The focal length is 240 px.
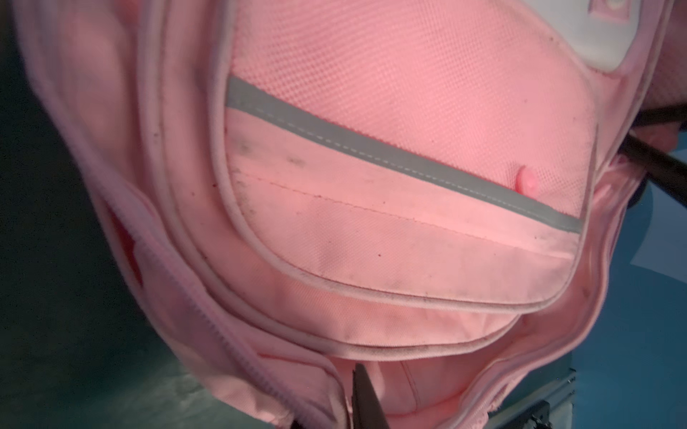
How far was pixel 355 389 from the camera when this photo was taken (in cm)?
7.7

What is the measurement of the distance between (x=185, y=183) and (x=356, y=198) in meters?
0.058

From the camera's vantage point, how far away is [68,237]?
9.6 cm

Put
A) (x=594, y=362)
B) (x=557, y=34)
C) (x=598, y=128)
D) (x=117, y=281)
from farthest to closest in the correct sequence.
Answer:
1. (x=594, y=362)
2. (x=598, y=128)
3. (x=557, y=34)
4. (x=117, y=281)

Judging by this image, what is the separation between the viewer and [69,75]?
0.214 feet

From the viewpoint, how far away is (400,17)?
87 mm

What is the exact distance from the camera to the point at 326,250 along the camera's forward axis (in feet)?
0.304

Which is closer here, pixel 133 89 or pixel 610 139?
pixel 133 89

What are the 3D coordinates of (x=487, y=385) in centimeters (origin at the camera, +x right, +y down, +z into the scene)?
(9.0, 9.4, 14.6)

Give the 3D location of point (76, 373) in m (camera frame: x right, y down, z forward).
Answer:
(-0.110, 0.060, 0.100)

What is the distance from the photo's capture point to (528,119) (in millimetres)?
126

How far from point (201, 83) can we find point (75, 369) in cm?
12.2

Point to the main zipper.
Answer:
(209, 319)

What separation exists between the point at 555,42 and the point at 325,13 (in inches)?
5.12

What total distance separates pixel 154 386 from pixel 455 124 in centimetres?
17.9

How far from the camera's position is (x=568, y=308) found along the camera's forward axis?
18.3cm

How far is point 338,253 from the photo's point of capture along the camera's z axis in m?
0.094

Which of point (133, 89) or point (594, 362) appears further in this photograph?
point (594, 362)
